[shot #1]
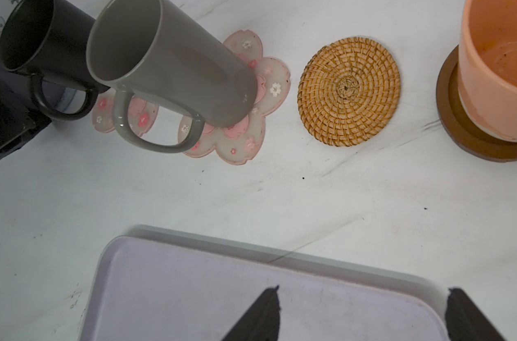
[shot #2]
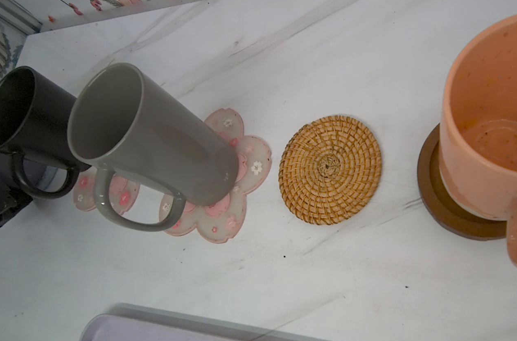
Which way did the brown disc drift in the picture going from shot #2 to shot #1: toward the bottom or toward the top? toward the top
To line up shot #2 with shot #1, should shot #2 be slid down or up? up
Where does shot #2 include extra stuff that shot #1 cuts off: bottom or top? top
